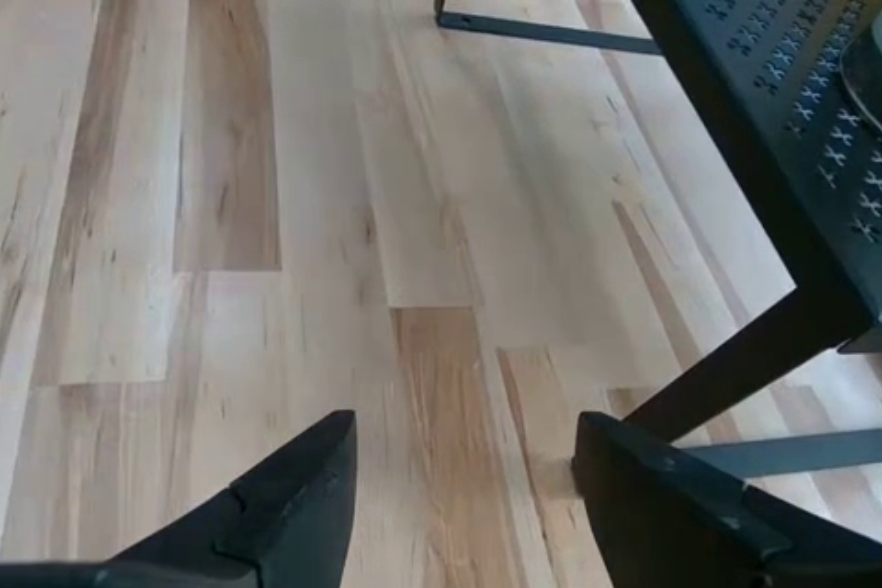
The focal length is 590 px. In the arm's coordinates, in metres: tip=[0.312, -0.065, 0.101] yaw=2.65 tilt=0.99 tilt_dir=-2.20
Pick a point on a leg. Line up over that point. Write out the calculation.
Leg: at (800, 327)
Where the gripper would land: (381, 576)
Error right in the picture ≈ 0.074 m
Error up in the picture ≈ 0.029 m
Picture right, in the arm's axes = (cos(yaw), sin(yaw)) = (cos(2.65), sin(2.65)) = (-0.882, 0.472)
Picture up, in the arm's axes = (-sin(yaw), cos(yaw)) = (-0.472, -0.882)
Move = error right * picture right + error up * picture up = 0.074 * (-0.882, 0.472) + 0.029 * (-0.472, -0.882) = (-0.079, 0.009) m
Goal = tip + move = (0.312, -0.065) + (-0.079, 0.009) = (0.233, -0.056) m
Distance to move = sqrt((-0.079)^2 + 0.009^2) = 0.080 m
Lined up before moving (within 0.02 m)? 0.080 >= 0.02, so no
